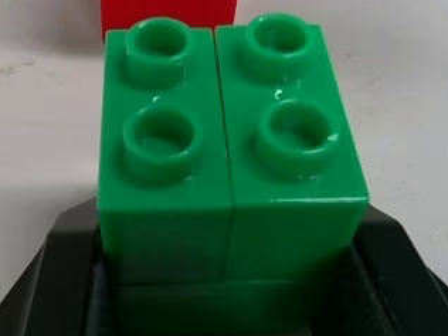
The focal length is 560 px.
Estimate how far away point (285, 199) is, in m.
0.068
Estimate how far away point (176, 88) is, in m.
0.080
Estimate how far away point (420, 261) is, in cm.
7.0
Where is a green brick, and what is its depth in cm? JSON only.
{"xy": [165, 197], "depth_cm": 6.9}
